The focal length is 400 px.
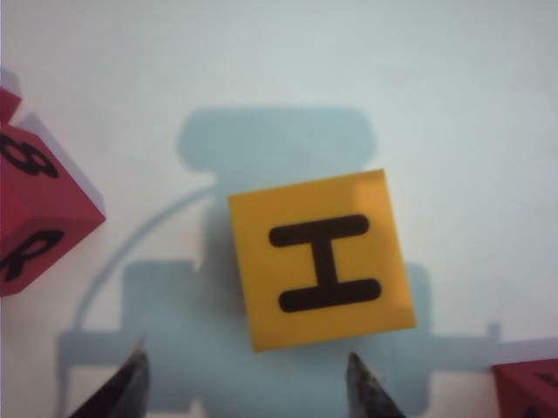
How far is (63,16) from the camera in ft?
0.595

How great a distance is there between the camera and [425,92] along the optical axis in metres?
0.174

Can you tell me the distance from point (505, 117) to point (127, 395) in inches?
6.87

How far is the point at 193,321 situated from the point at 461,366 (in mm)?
114

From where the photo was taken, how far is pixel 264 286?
0.398ft

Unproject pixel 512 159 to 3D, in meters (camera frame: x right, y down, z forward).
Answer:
(0.098, -0.021, 0.171)

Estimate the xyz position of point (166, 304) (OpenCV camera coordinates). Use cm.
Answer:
(-5.1, 4.2, 17.1)

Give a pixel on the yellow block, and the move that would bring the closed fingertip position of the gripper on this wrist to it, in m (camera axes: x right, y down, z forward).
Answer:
(323,256), offset (0.021, -0.022, 0.025)

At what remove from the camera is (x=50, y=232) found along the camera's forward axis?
5.68 inches

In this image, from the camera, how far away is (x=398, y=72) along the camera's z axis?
17.5 cm

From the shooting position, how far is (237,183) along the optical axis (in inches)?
6.83

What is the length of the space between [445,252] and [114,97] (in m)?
0.160

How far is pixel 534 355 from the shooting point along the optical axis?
165 mm

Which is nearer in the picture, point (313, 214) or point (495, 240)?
point (313, 214)

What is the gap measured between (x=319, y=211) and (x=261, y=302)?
33mm

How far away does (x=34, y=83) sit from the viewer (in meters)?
0.180

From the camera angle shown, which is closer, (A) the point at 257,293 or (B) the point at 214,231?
(A) the point at 257,293
